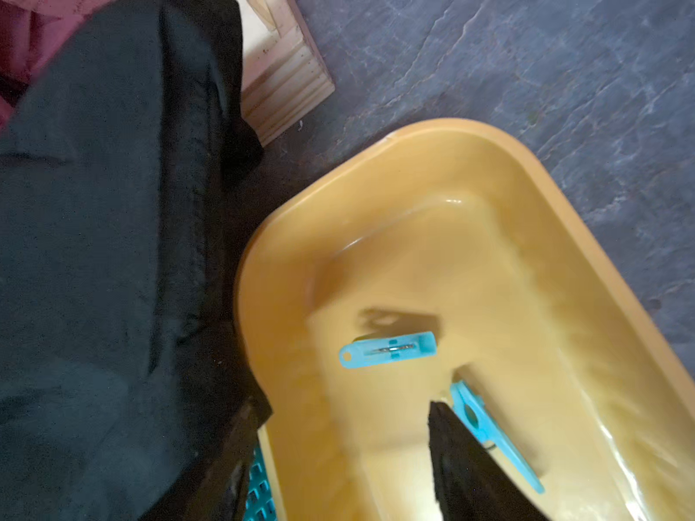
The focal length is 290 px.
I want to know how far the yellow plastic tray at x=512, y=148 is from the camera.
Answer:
about 0.122 m
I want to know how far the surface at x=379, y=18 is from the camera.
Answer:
about 0.236 m
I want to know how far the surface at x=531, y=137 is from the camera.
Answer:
about 0.181 m
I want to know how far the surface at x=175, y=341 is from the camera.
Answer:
about 0.109 m
